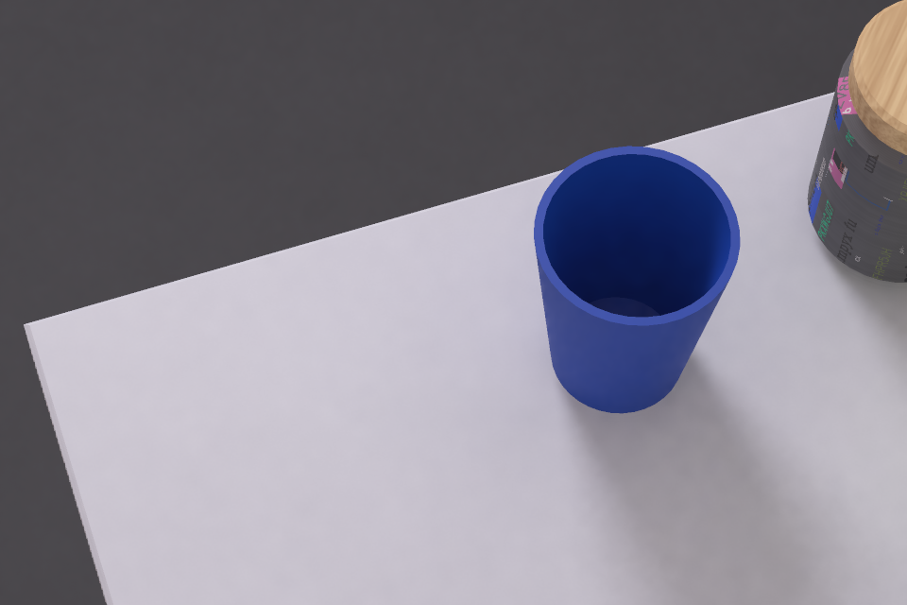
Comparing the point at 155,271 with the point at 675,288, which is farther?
the point at 155,271

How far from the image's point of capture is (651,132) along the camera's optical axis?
176.7 centimetres

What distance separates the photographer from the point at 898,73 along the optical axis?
831 mm

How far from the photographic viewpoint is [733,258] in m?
0.811

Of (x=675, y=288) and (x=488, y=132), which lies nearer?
(x=675, y=288)

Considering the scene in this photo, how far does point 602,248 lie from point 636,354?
58 millimetres

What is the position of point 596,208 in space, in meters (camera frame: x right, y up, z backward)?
(0.048, 0.031, -0.849)

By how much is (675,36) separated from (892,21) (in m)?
0.970

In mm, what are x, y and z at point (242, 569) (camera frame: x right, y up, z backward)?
(-70, -89, -847)

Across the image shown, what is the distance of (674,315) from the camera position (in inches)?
31.52

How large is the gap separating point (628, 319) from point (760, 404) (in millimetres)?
99

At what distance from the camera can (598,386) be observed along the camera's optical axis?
33.68 inches

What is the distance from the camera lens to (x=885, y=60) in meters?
0.833

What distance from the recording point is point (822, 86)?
1788 mm

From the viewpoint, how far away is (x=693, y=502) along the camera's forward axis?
0.862 metres

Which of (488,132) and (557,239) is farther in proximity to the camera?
(488,132)

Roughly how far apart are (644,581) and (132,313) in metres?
0.202
